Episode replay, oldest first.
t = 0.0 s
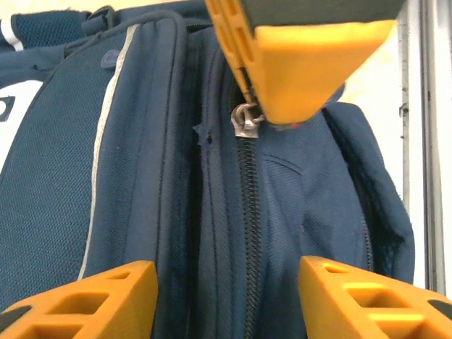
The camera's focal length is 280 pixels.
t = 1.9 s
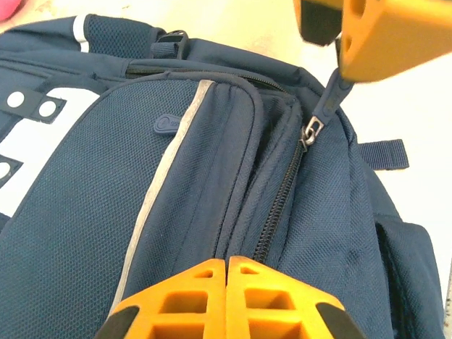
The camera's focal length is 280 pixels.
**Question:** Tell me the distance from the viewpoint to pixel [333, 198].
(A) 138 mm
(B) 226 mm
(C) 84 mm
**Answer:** (A) 138 mm

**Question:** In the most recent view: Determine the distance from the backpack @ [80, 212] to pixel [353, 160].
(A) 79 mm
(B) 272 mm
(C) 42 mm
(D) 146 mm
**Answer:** (D) 146 mm

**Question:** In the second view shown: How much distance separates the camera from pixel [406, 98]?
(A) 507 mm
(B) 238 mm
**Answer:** (B) 238 mm

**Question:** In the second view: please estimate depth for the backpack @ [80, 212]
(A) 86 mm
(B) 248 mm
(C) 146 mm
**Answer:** (C) 146 mm

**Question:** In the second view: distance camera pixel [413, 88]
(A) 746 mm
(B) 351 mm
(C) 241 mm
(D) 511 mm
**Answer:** (C) 241 mm

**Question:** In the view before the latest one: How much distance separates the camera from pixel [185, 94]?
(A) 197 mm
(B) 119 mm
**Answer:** (B) 119 mm

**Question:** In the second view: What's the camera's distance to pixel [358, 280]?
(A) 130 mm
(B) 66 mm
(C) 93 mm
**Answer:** (A) 130 mm

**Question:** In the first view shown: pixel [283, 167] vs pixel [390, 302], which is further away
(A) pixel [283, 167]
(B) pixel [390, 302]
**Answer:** (A) pixel [283, 167]

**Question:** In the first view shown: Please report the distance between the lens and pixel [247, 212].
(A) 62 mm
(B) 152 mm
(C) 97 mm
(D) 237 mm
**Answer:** (C) 97 mm

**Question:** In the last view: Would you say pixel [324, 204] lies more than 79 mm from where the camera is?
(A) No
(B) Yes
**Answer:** (B) Yes

